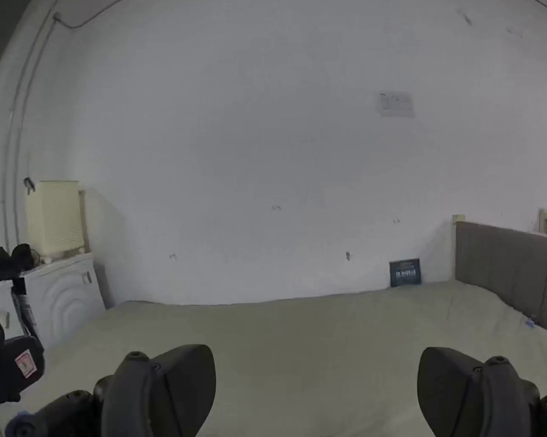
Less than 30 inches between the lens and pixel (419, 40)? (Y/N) N
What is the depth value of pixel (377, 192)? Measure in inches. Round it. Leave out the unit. 44
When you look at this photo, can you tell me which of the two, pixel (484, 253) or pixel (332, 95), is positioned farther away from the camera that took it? pixel (332, 95)
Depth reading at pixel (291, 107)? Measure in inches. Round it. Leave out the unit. 46
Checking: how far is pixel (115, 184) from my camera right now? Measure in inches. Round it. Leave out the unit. 54
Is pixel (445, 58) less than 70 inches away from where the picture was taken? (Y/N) Y
